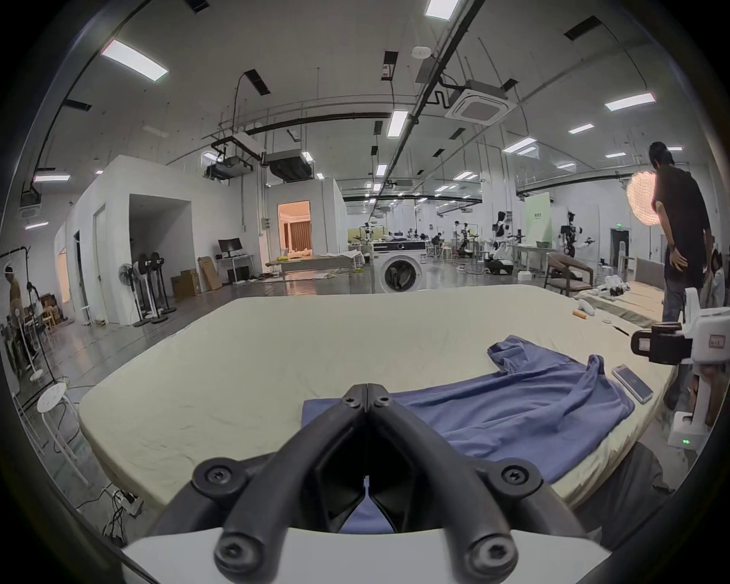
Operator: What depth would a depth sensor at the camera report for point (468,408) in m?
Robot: 0.34 m
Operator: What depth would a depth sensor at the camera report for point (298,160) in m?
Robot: 5.08 m
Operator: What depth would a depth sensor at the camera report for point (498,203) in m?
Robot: 6.04 m
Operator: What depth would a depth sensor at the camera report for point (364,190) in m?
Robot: 8.84 m
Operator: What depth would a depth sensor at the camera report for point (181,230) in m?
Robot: 3.98 m
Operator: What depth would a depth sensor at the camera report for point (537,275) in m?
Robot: 4.38 m
